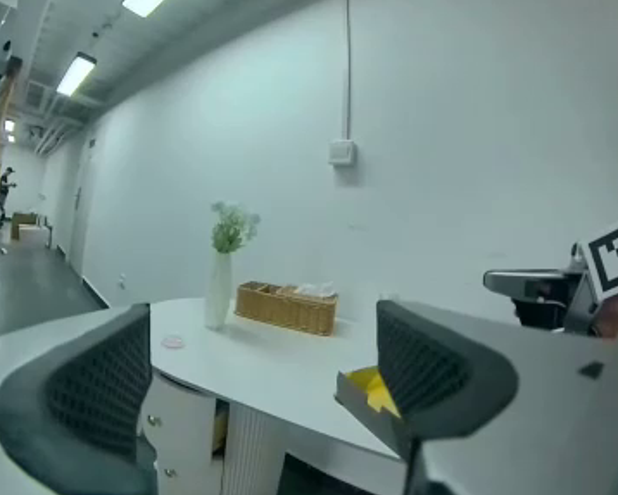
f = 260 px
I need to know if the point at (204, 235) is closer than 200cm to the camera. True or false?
True.

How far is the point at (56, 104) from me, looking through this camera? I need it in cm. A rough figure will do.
Somewhere near 250cm.

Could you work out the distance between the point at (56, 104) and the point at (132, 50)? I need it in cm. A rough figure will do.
Looks like 226cm.

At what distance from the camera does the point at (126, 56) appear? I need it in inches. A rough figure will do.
About 73in from the camera.

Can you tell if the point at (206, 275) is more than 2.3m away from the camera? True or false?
False.

